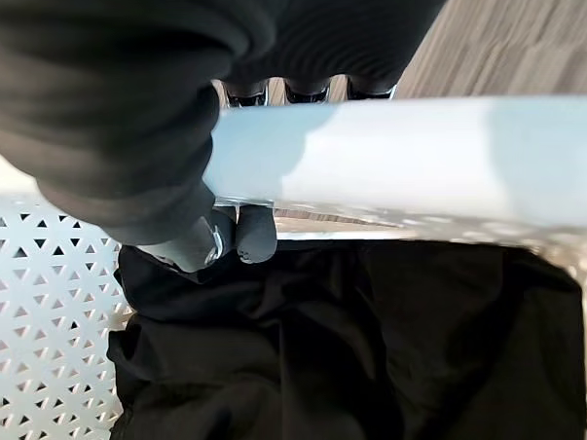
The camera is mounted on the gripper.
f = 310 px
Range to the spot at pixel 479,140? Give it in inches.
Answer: about 2.5 in
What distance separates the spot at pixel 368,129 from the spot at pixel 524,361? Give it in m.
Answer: about 0.156 m
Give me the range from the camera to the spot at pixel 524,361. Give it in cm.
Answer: about 15.3 cm
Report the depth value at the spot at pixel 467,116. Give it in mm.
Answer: about 63 mm
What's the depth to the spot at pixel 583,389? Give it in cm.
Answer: about 13.9 cm
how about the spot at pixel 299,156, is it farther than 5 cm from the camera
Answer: yep
